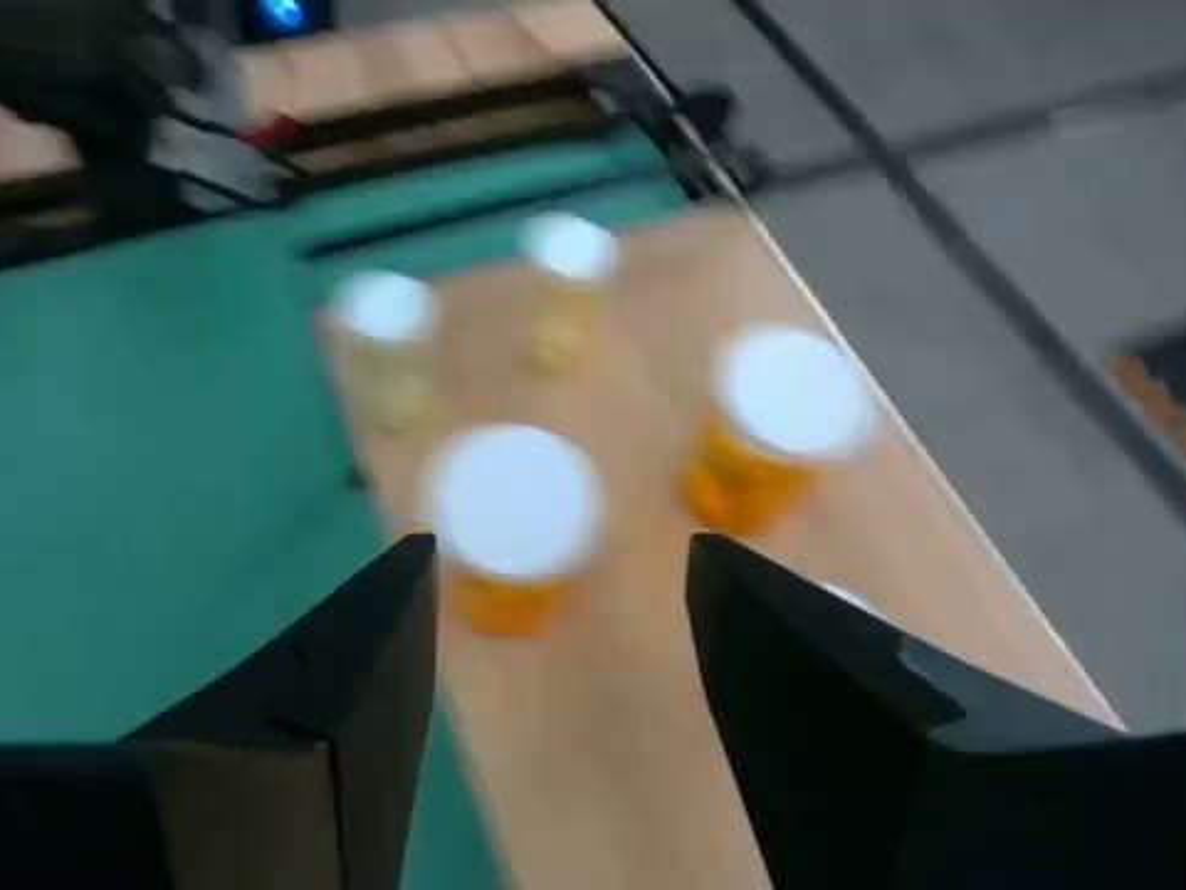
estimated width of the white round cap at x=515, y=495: 5 cm.
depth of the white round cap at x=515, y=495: 21 cm.
